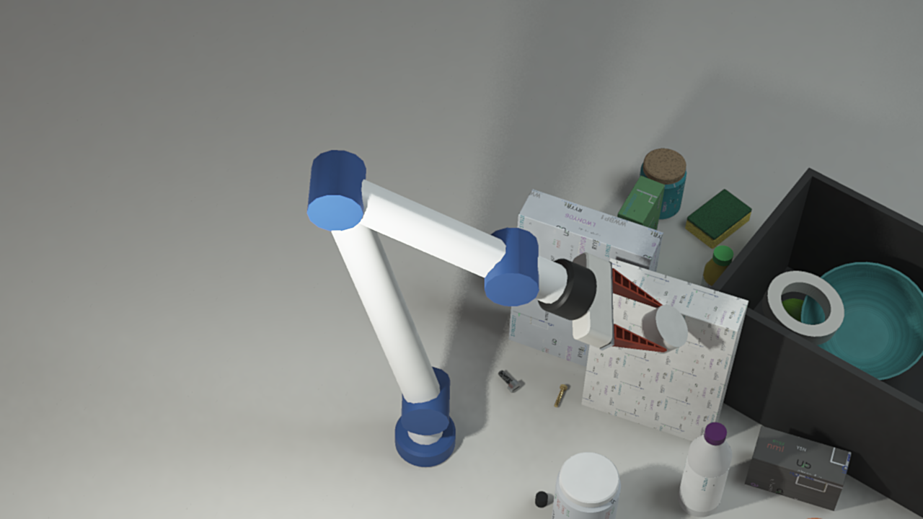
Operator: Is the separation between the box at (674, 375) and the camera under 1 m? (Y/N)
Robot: N
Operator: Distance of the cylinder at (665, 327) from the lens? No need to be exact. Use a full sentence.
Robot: In this image, the depth of the cylinder at (665, 327) is roughly 2.3 m.
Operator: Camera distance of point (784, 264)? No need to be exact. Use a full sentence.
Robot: The estimated depth of point (784, 264) from the camera is 2.7 m.
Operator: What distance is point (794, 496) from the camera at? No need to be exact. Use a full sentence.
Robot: The image puts point (794, 496) at a depth of 2.5 m.
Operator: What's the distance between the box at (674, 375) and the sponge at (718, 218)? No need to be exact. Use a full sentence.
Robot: As the crow flies, the box at (674, 375) to the sponge at (718, 218) is 0.4 m.
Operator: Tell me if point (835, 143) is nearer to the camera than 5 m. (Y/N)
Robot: Y
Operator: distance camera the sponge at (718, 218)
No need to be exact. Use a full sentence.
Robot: The estimated depth of the sponge at (718, 218) from the camera is 2.8 m.
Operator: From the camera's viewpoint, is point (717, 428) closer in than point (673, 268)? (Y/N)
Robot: Y
